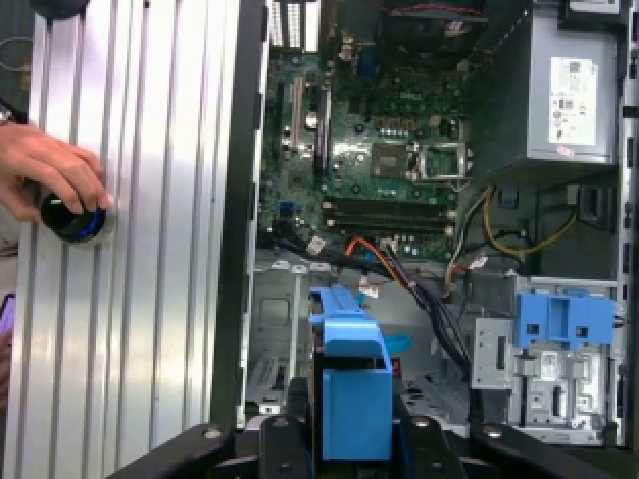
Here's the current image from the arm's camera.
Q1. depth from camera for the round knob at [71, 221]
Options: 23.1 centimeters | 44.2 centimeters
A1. 44.2 centimeters

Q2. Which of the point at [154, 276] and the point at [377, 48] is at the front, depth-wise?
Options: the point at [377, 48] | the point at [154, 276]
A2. the point at [377, 48]

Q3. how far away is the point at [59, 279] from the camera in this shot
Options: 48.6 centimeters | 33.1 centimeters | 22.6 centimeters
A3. 48.6 centimeters

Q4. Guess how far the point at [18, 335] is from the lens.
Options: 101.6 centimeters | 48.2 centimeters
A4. 48.2 centimeters

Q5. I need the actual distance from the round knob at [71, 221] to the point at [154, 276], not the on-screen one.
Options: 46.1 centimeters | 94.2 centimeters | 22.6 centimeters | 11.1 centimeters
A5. 11.1 centimeters

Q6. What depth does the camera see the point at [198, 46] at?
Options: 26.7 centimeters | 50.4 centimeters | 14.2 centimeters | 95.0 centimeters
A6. 50.4 centimeters

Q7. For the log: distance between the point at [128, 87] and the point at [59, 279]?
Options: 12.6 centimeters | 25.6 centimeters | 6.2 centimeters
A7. 25.6 centimeters

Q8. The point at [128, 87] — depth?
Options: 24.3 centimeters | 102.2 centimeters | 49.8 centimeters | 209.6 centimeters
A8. 49.8 centimeters

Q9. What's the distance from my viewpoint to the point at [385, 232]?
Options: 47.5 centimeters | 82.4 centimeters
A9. 47.5 centimeters

